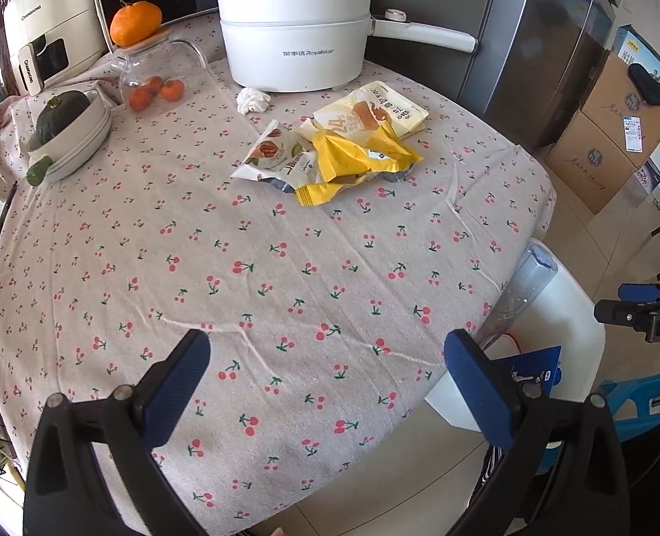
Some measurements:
depth from camera for pixel (174, 148)
Give it in inches. Round it.
=> 11
which is deeper pixel (198, 139) or pixel (320, 447)
=> pixel (198, 139)
How far is it from pixel (174, 148) over to pixel (320, 447), in inches? Round it.
=> 14
What distance is pixel (540, 306) from the camera at, in inches? Round it.
=> 14
Guess how far pixel (170, 337) is from the lens. Give it in inches. Round it.
=> 7
